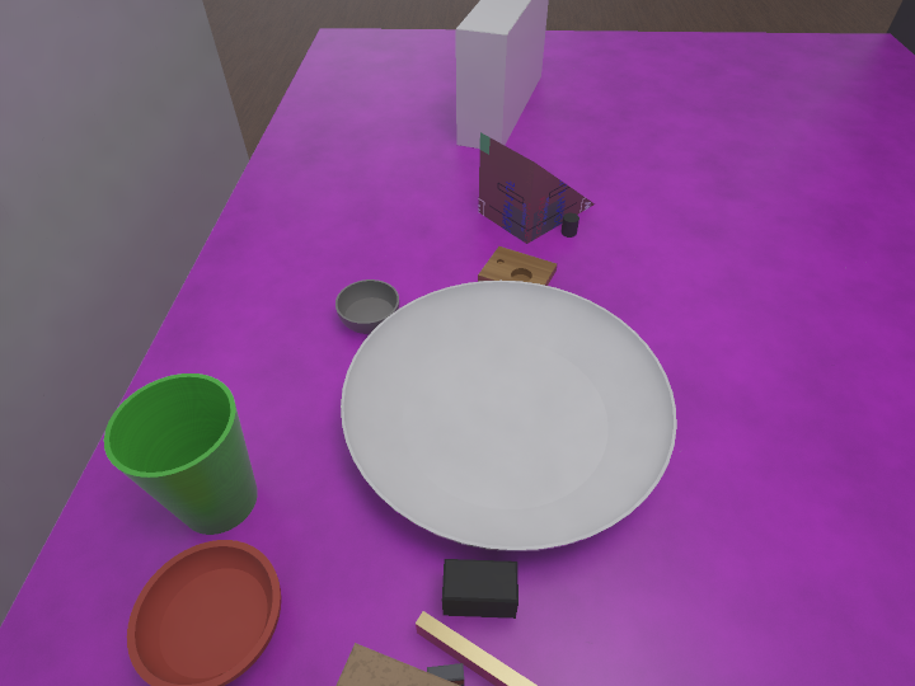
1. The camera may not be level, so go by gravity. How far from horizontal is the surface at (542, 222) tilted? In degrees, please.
90
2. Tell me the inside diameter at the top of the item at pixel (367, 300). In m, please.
0.054
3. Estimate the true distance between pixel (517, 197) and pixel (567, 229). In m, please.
0.066
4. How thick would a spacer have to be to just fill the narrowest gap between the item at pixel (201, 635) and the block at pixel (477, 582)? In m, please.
0.097
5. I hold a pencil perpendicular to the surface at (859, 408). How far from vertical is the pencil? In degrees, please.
0
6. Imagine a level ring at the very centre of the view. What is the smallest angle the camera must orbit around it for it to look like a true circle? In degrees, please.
42
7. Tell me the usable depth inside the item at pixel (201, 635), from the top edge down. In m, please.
0.017
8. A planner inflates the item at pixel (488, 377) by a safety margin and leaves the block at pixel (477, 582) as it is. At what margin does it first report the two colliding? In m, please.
0.006
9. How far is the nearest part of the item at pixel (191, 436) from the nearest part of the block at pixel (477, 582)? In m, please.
0.140
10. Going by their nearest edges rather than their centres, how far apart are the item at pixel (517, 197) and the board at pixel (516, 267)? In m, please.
0.026
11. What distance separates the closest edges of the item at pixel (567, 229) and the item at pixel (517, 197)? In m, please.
0.007
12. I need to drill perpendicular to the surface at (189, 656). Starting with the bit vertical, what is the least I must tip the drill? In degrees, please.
0
